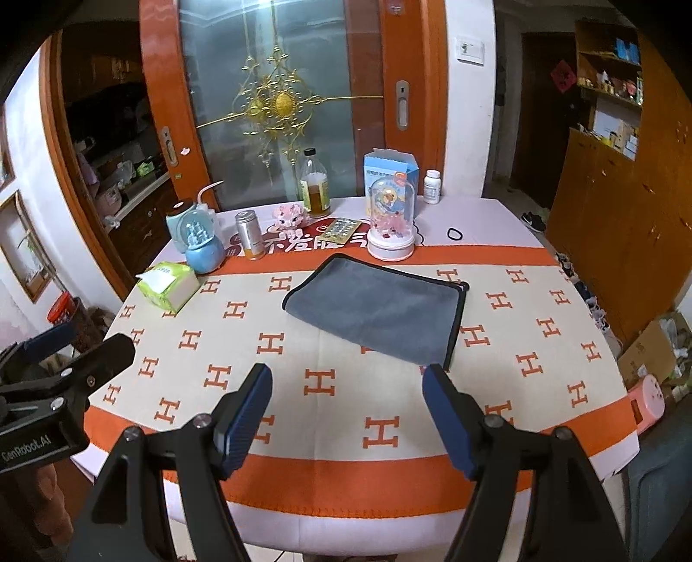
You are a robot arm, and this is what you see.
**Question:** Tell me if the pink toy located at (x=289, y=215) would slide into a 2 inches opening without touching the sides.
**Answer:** no

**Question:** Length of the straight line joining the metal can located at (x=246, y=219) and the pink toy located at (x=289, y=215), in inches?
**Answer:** 4.7 inches

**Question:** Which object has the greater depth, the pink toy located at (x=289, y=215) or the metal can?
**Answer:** the pink toy

